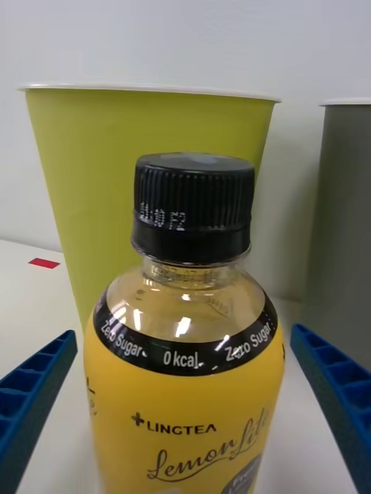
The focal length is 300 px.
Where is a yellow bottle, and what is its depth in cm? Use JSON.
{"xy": [185, 367], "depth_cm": 7.1}
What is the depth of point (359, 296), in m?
0.205
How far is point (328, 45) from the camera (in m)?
0.279
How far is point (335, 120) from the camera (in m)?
0.200
